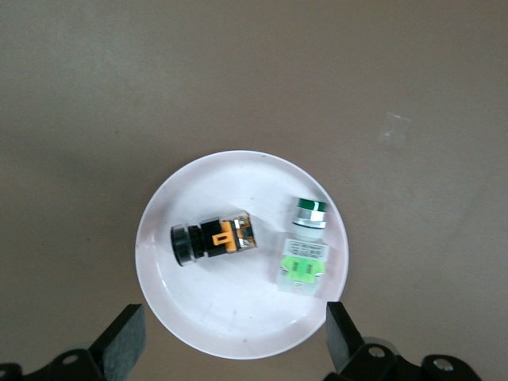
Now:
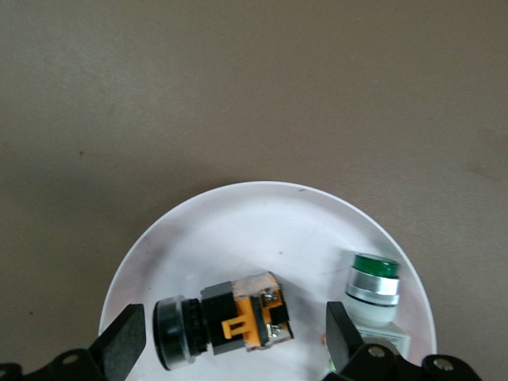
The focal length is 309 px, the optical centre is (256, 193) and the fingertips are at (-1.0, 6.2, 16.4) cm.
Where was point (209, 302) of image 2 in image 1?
[205, 225]
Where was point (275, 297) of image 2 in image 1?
[245, 222]
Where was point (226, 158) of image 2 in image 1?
[215, 135]
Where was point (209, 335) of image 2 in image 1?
[205, 245]
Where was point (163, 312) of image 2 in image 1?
[177, 232]
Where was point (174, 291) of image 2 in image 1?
[182, 224]
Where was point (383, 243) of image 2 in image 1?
[319, 191]
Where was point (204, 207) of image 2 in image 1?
[201, 168]
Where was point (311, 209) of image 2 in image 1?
[272, 169]
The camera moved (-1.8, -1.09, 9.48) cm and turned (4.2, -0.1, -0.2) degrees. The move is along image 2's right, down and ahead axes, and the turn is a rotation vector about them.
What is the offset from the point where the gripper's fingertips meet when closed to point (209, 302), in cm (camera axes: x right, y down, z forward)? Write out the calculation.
Match in image 1: (205, 225)
Lens distortion: small
Corrected for the turn = (205, 225) rotated by (-4.2, 0.1, 0.2) degrees = (205, 248)
Parallax in y = 248 - 302 = -54 px
Pixels from centre = 248 - 193 = 55 px
Depth = (focal length * move down - pixels from centre * move ahead) / parallax = (309 * (-1.09) - 55 * 9.48) / (-54) = (-336.81 - 521.4) / (-54) = -858.21 / (-54) = 15.9 cm
Right of the camera = (x - centre x) * depth / focal length = (209 - 256) * 15.9 / 309 = -2.4 cm
Down from the camera = (y - centre y) * depth / focal length = (302 - 193) * 15.9 / 309 = 5.6 cm
Offset = (right, down, depth) - fingertips = (-2.4, 5.6, 15.9) - (-1.0, 6.2, 16.4) = (-1.4, -0.6, -0.5) cm
Is that point where the fingertips would close? yes
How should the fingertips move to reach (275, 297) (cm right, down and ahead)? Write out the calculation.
Match in image 1: (245, 222)
Lens distortion: small
Corrected for the turn = (245, 222) rotated by (-4.2, 0.1, 0.2) degrees = (245, 245)
Parallax in y = 245 - 297 = -52 px
Pixels from centre = 245 - 193 = 52 px
Depth = (focal length * move down - pixels from centre * move ahead) / parallax = (309 * (-1.09) - 52 * 9.48) / (-52) = (-336.81 - 492.96) / (-52) = -829.77 / (-52) = 16.0 cm
Right of the camera = (x - centre x) * depth / focal length = (275 - 256) * 16.0 / 309 = 1.0 cm
Down from the camera = (y - centre y) * depth / focal length = (297 - 193) * 16.0 / 309 = 5.4 cm
Offset = (right, down, depth) - fingertips = (1.0, 5.4, 16.0) - (-1.0, 6.2, 16.4) = (2.0, -0.8, -0.4) cm
Is that point where the fingertips would close? maybe
